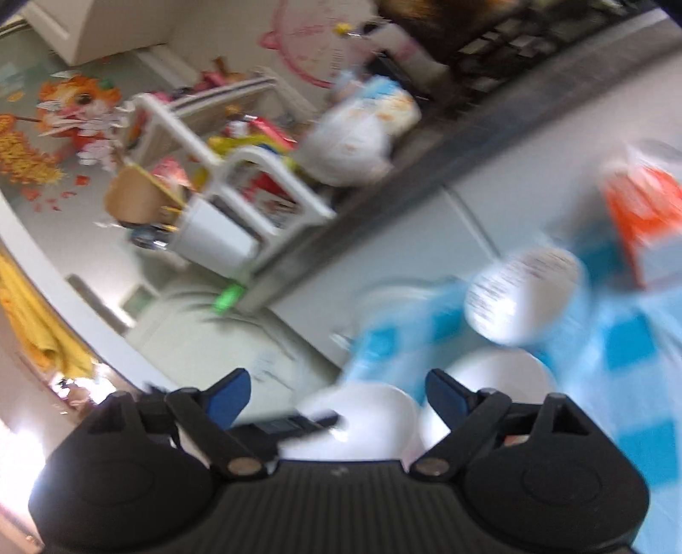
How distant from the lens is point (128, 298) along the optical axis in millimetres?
473

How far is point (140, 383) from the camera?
15.93 inches

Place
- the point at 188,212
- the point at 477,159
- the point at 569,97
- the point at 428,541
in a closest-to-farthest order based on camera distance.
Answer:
the point at 428,541 < the point at 569,97 < the point at 477,159 < the point at 188,212

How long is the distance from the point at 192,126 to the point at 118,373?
415mm

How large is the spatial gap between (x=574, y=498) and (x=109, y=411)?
11.7cm

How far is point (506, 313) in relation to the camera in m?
0.297

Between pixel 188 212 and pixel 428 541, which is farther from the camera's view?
pixel 188 212

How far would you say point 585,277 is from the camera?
25.8cm

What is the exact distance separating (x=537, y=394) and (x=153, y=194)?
0.488m

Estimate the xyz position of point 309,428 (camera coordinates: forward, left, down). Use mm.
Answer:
(242, 25, 106)

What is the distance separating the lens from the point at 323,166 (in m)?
0.348

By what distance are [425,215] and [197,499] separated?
0.360 metres

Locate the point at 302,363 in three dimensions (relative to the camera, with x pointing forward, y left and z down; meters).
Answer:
(0.663, 0.080, 0.141)

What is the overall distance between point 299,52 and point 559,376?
34.18 inches

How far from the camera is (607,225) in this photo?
262mm

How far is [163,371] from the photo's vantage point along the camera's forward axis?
18.42 inches

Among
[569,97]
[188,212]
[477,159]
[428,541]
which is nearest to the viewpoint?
[428,541]

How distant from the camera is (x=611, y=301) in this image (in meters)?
0.218

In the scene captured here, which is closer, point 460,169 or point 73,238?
point 460,169

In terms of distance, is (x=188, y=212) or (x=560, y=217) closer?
(x=560, y=217)

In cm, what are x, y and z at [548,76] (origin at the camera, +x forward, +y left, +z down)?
(18.6, -18.7, -19.8)

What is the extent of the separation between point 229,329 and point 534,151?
0.573m

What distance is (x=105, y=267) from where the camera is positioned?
0.455m
